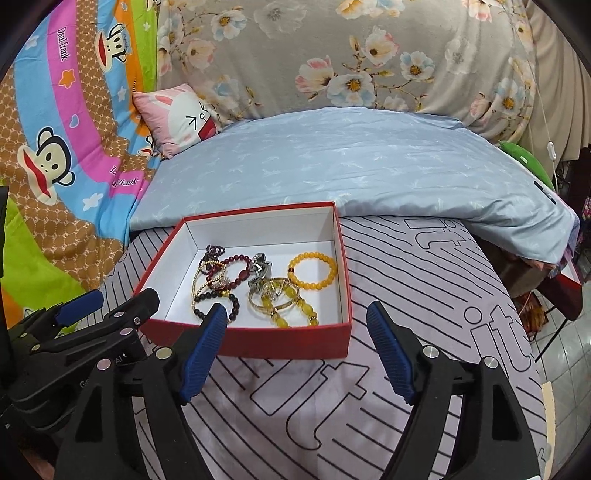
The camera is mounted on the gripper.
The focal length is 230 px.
In the actual world, point <110, 201> is how far from point <249, 67>? Use inches. Answer: 32.1 in
depth from camera for point <395, 256>
Use inches. Answer: 11.3 in
What is the distance between the camera and point <246, 263>? Use inches. Answer: 12.5 in
Distance from point <468, 143> to point <246, 263>? Use inches. Answer: 35.7 in
How far is point <395, 256> to point <187, 167>? Use inches. Answer: 24.3 in
